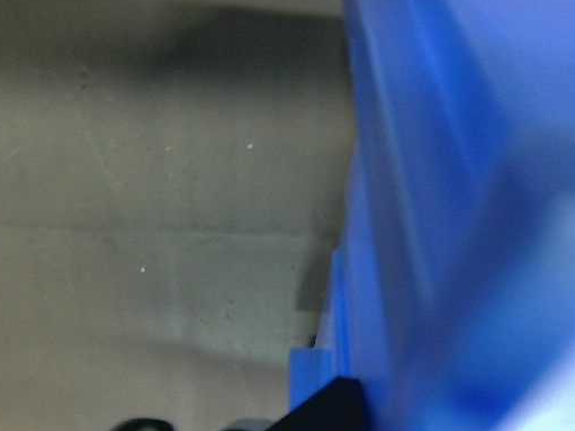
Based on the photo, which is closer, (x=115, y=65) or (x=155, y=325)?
(x=115, y=65)

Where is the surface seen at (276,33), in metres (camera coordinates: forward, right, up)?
(0.218, -0.005, 0.076)

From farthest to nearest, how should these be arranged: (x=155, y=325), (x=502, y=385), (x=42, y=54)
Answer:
(x=155, y=325) > (x=42, y=54) > (x=502, y=385)

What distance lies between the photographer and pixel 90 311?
27.2 cm

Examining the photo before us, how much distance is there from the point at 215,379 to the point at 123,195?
11.7 centimetres

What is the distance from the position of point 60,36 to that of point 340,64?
11.6 centimetres

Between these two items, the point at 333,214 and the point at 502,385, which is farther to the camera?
the point at 333,214

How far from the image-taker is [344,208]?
0.822 ft

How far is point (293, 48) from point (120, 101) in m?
0.077

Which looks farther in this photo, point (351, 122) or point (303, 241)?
point (303, 241)

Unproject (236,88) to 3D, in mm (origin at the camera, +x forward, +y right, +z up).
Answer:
(227, -22, 55)

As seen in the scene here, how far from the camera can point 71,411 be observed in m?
0.299

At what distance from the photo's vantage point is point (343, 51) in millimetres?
222

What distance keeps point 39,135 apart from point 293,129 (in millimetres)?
111

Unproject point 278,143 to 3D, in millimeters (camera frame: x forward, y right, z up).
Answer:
(238, -4, 33)

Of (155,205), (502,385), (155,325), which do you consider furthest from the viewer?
(155,325)

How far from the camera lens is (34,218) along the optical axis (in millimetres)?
251

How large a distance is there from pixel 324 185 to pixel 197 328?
0.341 ft

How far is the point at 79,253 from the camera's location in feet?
0.848

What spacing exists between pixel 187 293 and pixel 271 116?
102mm

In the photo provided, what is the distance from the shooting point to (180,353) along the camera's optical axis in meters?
0.284

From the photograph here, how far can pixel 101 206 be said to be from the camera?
0.249m

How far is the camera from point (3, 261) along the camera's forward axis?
259 millimetres
